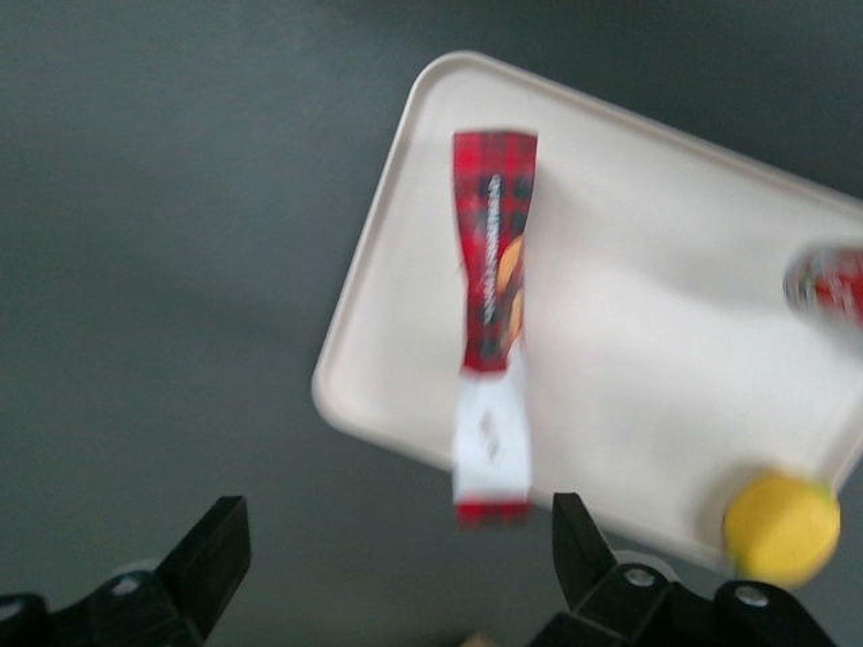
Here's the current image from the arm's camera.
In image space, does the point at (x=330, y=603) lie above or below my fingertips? below
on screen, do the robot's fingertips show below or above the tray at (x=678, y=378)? below
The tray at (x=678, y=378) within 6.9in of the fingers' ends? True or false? false
